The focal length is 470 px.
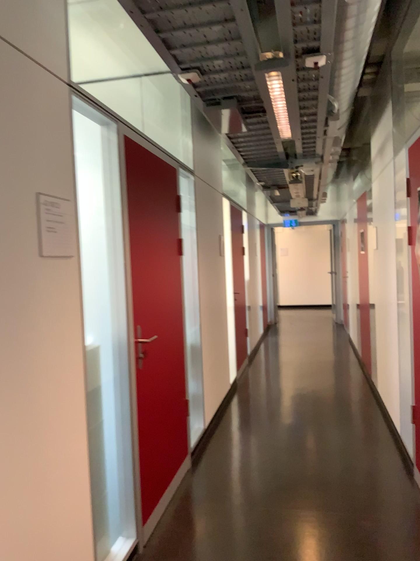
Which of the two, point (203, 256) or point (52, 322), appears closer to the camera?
point (52, 322)

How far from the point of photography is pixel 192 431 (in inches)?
139

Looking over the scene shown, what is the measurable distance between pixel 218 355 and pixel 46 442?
297 centimetres

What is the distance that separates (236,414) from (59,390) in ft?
9.55

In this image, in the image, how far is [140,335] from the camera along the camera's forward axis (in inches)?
99.2

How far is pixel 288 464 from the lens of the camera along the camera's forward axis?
325 centimetres

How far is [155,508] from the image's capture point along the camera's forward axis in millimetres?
2660

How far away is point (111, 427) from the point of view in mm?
2289

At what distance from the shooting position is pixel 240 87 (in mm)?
2361

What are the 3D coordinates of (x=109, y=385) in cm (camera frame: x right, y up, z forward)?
(-50, -52, 230)

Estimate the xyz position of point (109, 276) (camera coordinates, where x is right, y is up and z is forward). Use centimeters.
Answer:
(-50, 1, 230)

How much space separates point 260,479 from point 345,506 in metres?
0.57

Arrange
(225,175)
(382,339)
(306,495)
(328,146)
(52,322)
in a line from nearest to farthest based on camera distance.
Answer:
(52,322)
(306,495)
(328,146)
(382,339)
(225,175)

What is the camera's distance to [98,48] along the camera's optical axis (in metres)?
3.88

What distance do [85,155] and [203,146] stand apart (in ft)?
7.52

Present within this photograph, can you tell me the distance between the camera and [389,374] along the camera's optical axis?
12.6ft

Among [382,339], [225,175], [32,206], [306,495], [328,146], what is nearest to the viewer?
[32,206]

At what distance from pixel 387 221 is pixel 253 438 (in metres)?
2.04

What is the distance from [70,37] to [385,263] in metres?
3.15

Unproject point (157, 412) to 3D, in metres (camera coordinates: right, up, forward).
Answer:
(-0.31, -0.78, 2.77)

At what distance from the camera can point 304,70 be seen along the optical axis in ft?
7.05

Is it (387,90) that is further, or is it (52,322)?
(387,90)

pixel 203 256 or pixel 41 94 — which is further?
pixel 203 256
